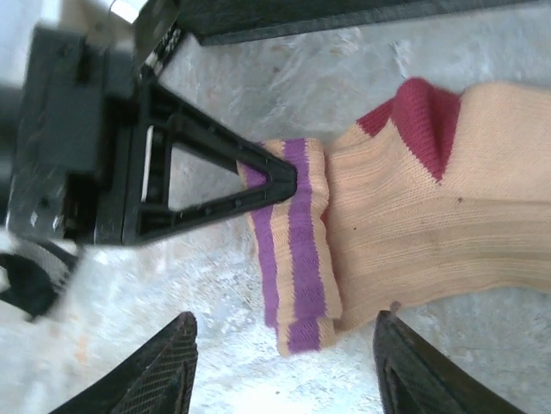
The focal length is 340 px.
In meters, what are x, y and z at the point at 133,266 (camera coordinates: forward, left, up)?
(0.237, 0.102, -0.042)

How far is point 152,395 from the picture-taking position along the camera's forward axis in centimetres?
6.6

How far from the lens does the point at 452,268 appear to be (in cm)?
13.4

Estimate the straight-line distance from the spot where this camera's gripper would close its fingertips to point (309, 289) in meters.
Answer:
0.048

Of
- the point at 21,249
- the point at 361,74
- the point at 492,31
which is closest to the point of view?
the point at 492,31

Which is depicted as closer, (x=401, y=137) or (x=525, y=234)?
(x=525, y=234)

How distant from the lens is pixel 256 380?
168 millimetres

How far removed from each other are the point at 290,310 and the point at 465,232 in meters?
0.077

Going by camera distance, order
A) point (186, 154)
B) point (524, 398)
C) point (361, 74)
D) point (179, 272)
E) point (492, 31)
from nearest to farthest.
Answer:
point (524, 398), point (492, 31), point (361, 74), point (179, 272), point (186, 154)

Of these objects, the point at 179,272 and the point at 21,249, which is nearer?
the point at 179,272

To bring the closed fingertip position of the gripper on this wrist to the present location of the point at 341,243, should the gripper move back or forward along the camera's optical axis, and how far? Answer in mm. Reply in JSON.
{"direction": "forward", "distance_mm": 62}

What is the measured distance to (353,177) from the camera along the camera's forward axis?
0.162m

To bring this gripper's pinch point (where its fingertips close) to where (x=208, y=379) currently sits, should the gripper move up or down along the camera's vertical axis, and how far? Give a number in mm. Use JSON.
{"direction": "down", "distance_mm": 59}

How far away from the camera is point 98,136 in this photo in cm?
10.2

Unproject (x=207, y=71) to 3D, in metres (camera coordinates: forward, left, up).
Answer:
(0.253, 0.054, 0.103)

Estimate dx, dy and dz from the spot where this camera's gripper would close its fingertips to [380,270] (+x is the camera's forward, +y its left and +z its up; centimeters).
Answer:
(5.2, -4.2, 0.7)

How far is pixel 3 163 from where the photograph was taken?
10.1 centimetres

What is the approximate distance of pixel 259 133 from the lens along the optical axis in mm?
211

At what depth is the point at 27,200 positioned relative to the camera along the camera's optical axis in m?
0.092

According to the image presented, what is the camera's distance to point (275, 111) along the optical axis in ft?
0.683

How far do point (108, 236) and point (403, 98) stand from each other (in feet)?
0.419

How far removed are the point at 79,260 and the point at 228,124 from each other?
0.169m

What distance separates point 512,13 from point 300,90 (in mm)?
108

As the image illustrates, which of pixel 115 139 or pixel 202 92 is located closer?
pixel 115 139

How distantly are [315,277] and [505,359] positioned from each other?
0.075m

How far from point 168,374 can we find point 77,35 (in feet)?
0.328

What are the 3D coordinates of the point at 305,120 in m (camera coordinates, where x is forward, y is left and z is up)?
(0.195, -0.015, 0.050)
